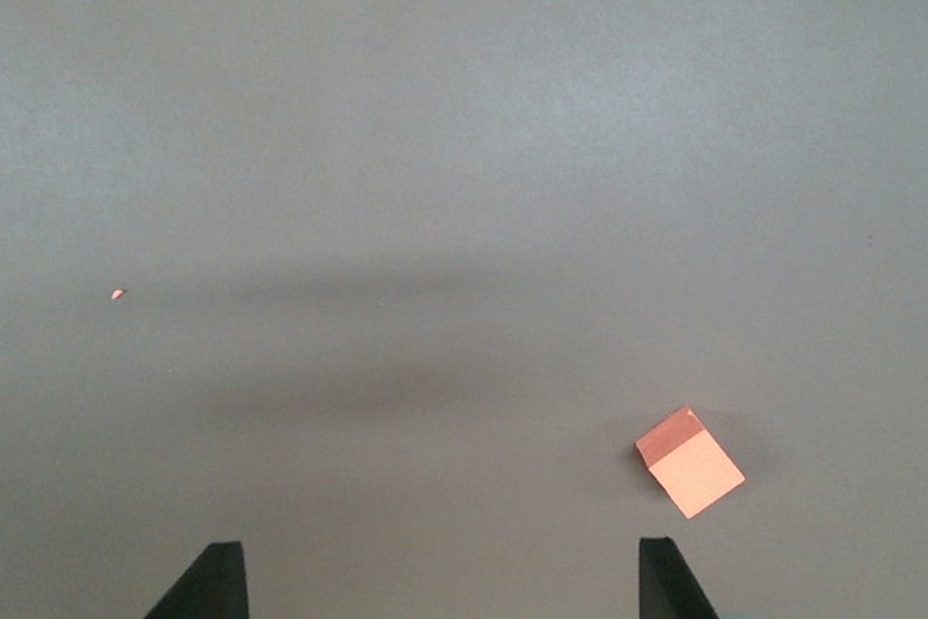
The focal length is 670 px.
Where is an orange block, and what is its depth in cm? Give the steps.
Pixel: (685, 459)
Endpoints: (659, 425), (717, 499)
Size in the image = √((717 - 659)² + (499 - 425)²) = 94 px
Actual size ≈ 8.0 cm
Depth = focal length · actual size / size in the image = 670 · 8.0 / 94 = 57.0 cm
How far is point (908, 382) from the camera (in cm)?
60.9
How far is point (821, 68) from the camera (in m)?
0.557
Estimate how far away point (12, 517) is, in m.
0.665
